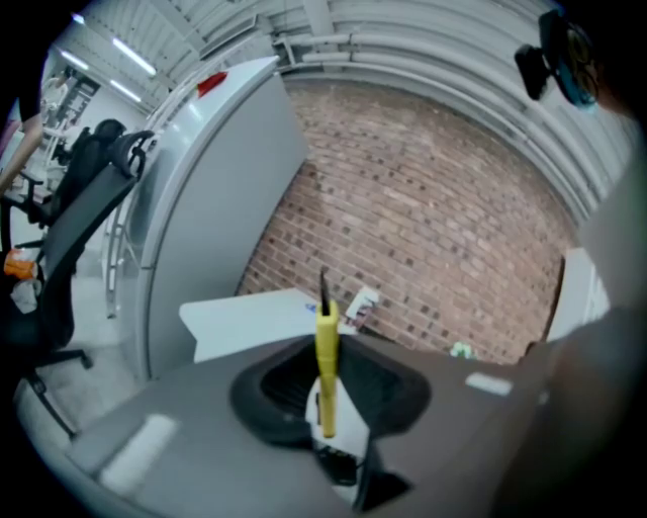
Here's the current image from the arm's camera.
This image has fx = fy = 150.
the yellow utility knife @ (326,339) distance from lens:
3.6 inches
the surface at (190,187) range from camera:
13.8 inches
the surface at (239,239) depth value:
25.8 inches
